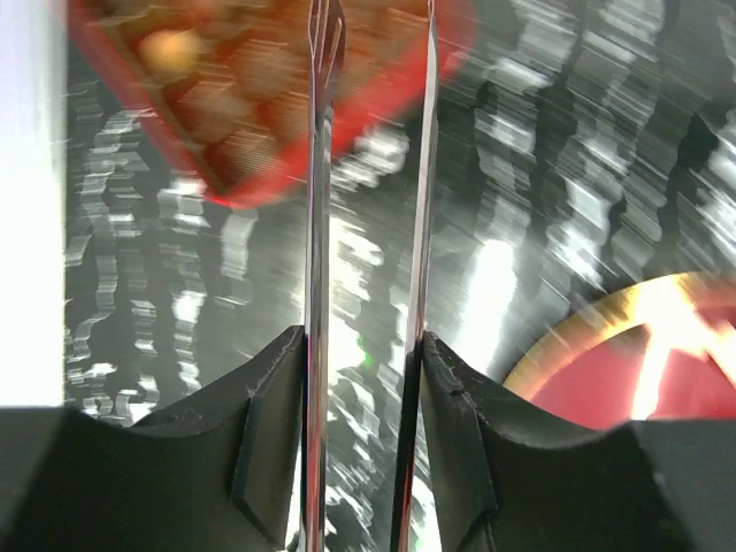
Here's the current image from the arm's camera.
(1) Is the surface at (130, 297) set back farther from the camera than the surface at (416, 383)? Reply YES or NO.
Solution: YES
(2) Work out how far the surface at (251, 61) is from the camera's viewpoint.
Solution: 10.8 in, roughly.
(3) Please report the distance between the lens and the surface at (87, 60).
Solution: It's about 12.5 in away.
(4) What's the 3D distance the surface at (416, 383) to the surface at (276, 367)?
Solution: They're about 1.9 in apart.
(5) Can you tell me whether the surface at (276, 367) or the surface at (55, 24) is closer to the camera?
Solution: Closer: the surface at (276, 367)
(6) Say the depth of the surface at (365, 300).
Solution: 13.4 in, roughly.
